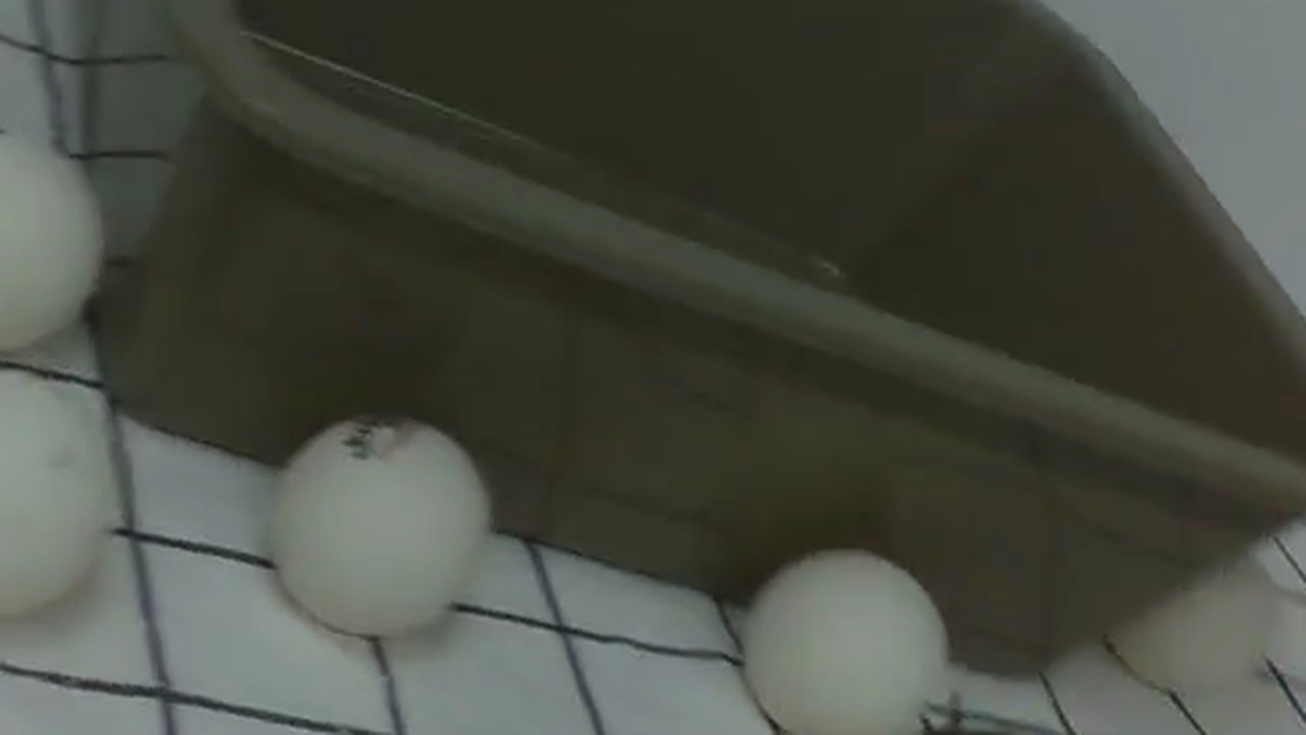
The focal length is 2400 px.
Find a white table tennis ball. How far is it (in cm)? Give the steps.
Location: (380, 514)
Edges: (352, 631), (404, 423)
Apparent size = sqrt((404 - 352)^2 + (631 - 423)^2) = 214 px
Physical size: about 3.9 cm
Distance from the camera = focal length * physical size / apparent size = 2400 * 3.9 / 214 = 43.7 cm
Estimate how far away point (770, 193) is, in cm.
66.7
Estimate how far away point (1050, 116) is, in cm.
65.0
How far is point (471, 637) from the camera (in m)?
0.474
